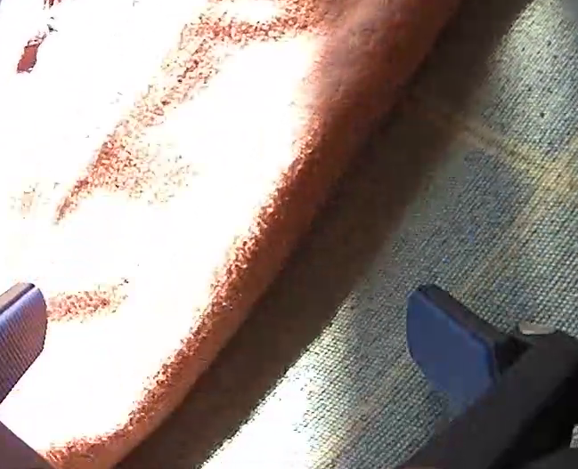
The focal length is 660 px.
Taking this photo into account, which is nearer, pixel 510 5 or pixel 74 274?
pixel 510 5

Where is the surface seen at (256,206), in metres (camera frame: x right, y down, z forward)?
(-0.010, -0.009, 0.206)

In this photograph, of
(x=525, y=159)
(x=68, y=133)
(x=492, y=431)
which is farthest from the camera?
(x=68, y=133)

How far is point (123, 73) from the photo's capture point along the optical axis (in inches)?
10.91

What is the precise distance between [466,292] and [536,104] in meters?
0.055

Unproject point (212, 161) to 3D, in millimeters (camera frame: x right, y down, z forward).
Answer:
(-26, -25, 226)

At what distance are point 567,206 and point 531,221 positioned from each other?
10mm

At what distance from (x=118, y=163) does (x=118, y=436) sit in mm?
107

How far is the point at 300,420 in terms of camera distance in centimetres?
17.3

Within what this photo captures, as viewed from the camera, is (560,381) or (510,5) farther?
(510,5)

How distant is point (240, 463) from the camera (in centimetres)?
17.8

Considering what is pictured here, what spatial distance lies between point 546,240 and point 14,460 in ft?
0.421

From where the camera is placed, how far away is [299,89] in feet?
0.713

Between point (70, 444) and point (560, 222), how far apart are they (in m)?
0.167

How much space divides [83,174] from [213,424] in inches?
4.79

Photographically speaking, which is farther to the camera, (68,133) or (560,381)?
(68,133)

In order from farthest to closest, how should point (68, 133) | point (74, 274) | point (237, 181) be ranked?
point (68, 133) > point (74, 274) > point (237, 181)

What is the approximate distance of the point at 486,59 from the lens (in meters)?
0.187

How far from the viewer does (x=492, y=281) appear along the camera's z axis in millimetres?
158

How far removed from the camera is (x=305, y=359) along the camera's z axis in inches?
7.14

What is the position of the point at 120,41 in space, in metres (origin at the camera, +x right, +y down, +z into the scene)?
(-0.079, -0.091, 0.298)

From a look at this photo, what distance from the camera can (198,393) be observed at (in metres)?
0.197

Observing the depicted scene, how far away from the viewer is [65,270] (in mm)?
244
